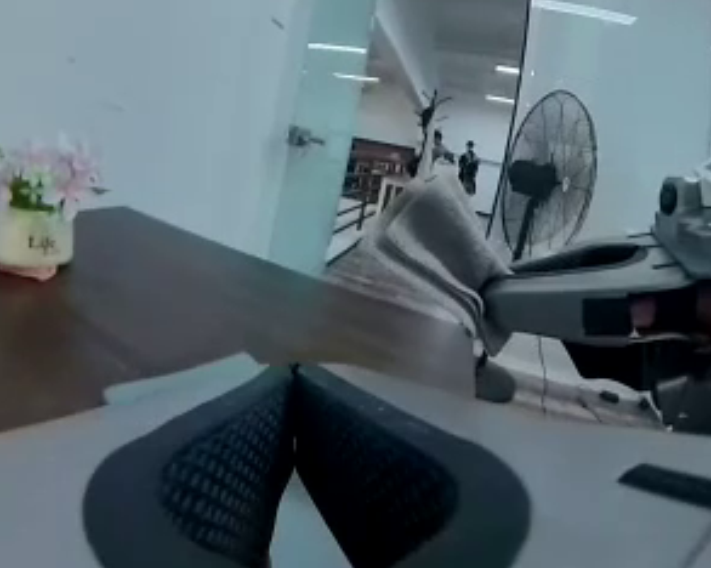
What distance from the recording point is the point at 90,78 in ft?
1.881

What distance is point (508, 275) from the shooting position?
0.675 ft

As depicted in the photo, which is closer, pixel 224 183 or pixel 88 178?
pixel 88 178

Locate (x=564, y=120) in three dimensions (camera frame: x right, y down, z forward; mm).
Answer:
(1111, -783, 1685)

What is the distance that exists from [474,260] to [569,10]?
2.623 metres

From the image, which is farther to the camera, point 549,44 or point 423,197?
point 549,44

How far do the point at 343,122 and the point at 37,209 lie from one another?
1866 mm

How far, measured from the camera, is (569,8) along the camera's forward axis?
69.71 inches

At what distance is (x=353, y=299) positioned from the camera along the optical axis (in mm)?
646

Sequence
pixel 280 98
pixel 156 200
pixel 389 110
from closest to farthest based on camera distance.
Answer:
pixel 156 200 → pixel 280 98 → pixel 389 110

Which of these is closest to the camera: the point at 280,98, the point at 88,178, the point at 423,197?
the point at 423,197

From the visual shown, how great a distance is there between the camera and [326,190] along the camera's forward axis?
1.999m

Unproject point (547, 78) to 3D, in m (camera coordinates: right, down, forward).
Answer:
(1.239, -1.192, 1.955)

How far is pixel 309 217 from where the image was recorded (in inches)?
73.65

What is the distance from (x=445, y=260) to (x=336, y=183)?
2.029 metres

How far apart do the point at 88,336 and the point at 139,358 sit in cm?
6.8

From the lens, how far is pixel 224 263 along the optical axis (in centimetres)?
64.2

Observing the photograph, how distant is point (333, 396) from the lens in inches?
4.02

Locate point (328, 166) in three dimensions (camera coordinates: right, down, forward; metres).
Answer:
(-0.138, -0.641, 1.939)

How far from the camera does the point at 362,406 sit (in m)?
0.093

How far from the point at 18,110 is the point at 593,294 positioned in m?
0.844

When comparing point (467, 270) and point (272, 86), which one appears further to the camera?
point (272, 86)

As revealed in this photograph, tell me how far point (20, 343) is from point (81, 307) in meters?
0.100
